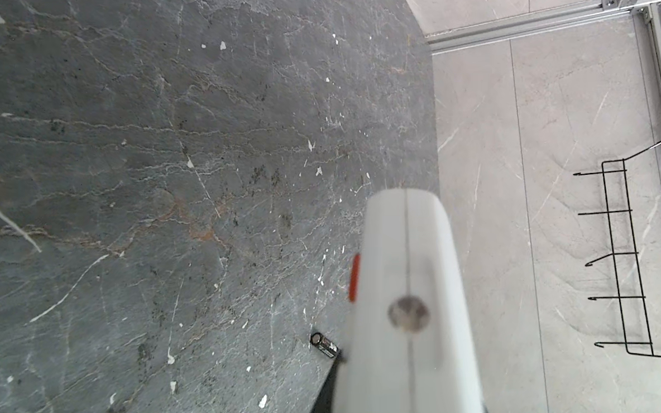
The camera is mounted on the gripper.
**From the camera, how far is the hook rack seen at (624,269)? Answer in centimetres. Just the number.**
65.1

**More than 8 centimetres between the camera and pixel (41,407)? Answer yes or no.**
Yes

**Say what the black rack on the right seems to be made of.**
Thin metal wire

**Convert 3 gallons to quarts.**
3 gallons is 12 quarts.

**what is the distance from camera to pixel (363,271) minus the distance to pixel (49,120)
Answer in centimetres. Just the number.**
-9.6

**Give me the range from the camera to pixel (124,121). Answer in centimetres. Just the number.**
19.6

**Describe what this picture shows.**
A white gripper or handheld device reaches over a dark grey veined surface scattered with small pale flecks, with a small dark object on it and a black wire rack with hooks against pale marbled panels on the right.

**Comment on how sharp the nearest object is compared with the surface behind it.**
Nearest object blurry, surface sharper

